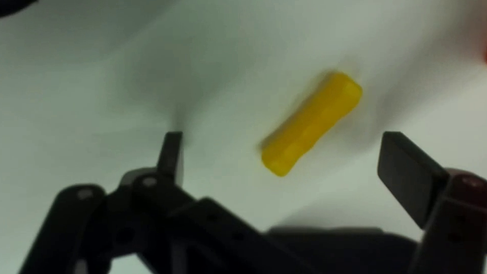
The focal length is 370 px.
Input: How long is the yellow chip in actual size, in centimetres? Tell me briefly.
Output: 5.4 cm, roughly.
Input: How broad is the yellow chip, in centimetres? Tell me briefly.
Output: 1.5 cm, roughly.
